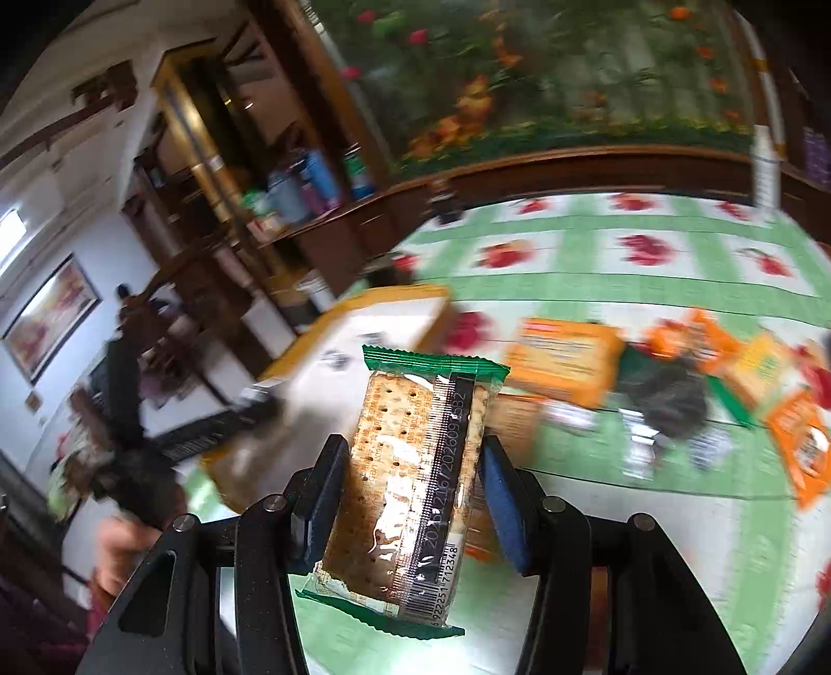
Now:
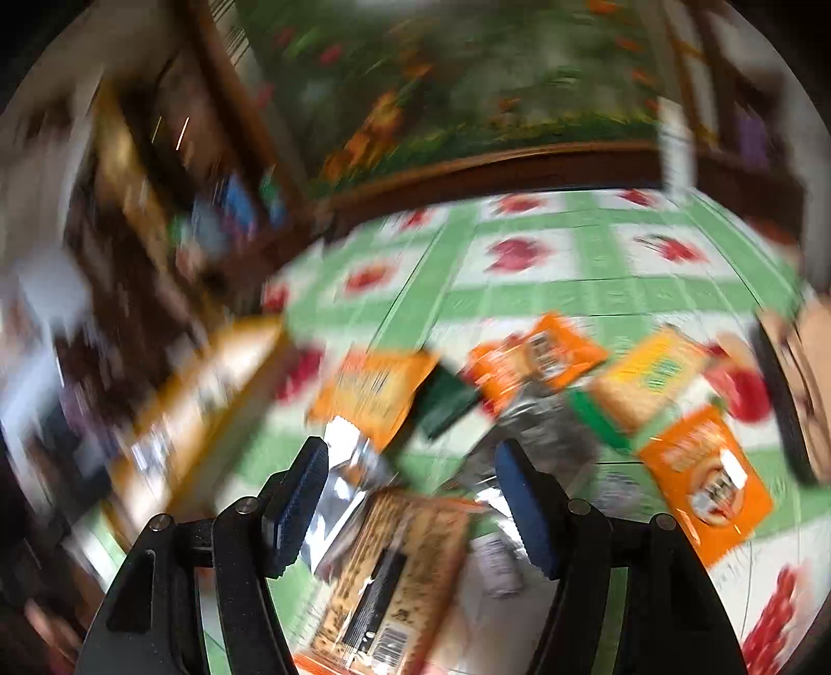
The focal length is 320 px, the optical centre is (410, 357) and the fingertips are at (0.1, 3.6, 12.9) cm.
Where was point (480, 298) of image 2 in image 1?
[626, 285]
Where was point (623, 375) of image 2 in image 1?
[743, 366]
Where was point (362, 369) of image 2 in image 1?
[551, 336]
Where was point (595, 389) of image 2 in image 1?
[727, 374]
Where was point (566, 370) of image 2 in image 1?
[715, 355]
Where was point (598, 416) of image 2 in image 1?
[729, 394]
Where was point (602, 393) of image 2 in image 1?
[732, 378]
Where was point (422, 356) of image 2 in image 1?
[607, 330]
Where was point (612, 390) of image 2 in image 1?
[738, 377]
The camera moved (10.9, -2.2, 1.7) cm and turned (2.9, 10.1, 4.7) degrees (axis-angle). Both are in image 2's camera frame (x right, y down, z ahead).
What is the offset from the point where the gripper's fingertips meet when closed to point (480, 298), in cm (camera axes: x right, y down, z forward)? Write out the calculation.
Same point in image 1: (626, 285)
Lens distortion: too large to triangulate
Depth by eye: about 30.9 cm
Right of the camera: about 7.0 cm
Down from the camera: about -5.9 cm
Offset = (right, down, depth) - fingertips = (7.0, -5.9, 30.9) - (0.1, 3.6, 12.9) = (6.9, -9.5, 18.0) cm
Between the fingers? no
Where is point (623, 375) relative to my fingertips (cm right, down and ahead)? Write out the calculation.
Same point in image 1: (743, 366)
Lens distortion: too large to triangulate
Depth by eye: about 16.6 cm
Right of the camera: about 13.2 cm
Down from the camera: about 1.1 cm
Offset = (right, down, depth) - fingertips = (13.2, 1.1, 16.6) - (0.1, 3.6, 12.9) = (13.1, -2.5, 3.7) cm
Between the fingers? no
